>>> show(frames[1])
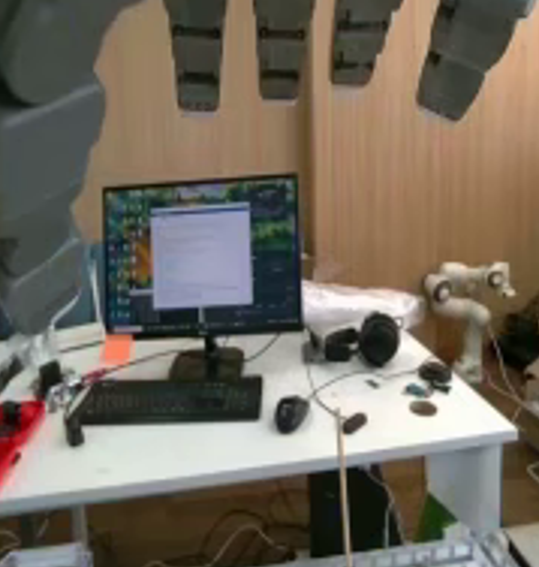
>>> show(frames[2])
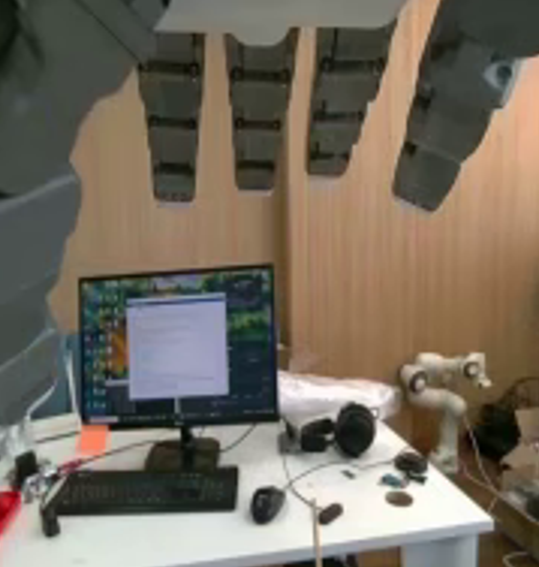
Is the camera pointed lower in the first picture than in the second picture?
Yes
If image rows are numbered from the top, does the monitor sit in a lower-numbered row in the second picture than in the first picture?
No
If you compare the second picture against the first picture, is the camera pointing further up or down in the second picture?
Up
